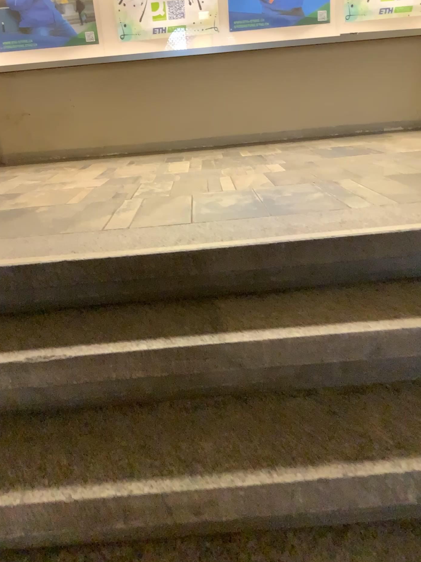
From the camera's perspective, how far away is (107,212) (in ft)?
6.38

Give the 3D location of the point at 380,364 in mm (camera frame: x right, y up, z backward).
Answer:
(428, -209, -1213)

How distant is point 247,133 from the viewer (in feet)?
14.1

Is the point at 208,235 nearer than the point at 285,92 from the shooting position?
Yes

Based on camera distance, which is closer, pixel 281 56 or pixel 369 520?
pixel 369 520

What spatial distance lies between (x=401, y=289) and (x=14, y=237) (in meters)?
1.29

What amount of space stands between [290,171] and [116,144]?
2.26 m

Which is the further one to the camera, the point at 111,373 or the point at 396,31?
the point at 396,31

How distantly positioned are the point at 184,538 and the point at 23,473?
376mm

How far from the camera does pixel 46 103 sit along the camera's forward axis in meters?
4.17

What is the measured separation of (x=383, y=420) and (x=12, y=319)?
41.6 inches

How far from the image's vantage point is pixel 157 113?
4219mm

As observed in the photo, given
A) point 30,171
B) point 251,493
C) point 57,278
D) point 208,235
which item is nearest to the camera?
point 251,493

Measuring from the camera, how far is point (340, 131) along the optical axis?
14.0 feet

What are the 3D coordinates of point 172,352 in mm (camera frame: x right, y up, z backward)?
(-92, -175, -1172)

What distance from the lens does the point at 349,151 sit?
317 cm

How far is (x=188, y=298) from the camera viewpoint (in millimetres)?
1449

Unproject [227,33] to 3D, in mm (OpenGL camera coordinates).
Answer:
(138, 2063, -3992)

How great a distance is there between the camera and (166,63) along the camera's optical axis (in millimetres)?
4093

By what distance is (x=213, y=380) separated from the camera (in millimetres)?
1255

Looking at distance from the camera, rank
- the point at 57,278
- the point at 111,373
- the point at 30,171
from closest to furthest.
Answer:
1. the point at 111,373
2. the point at 57,278
3. the point at 30,171

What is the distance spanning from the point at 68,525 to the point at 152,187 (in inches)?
67.4

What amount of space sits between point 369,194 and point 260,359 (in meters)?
0.98
